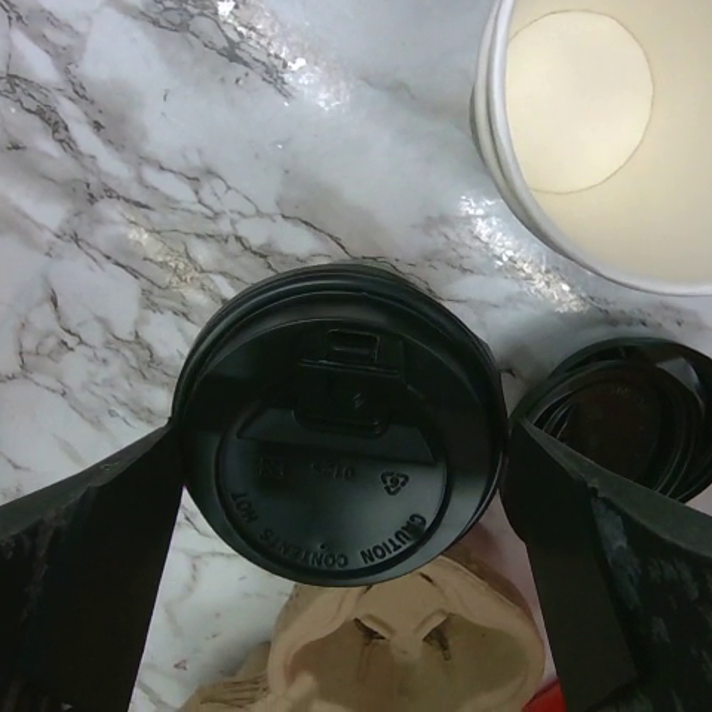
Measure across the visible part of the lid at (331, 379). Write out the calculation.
Real span ≈ 8.6 cm
Endpoints: (309, 269), (374, 581)
Span in the image = √((374 - 309)² + (581 - 269)²) = 319 px
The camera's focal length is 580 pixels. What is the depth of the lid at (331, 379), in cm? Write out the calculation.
Distance from the camera = focal length × real span / span in the image = 580 × 8.6 / 319 = 15.6 cm
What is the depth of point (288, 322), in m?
0.135
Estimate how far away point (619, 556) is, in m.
0.084
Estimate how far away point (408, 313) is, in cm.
13.9
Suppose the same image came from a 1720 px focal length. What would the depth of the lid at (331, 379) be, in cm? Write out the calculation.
Distance from the camera = focal length × real span / span in the image = 1720 × 8.6 / 319 = 46.4 cm
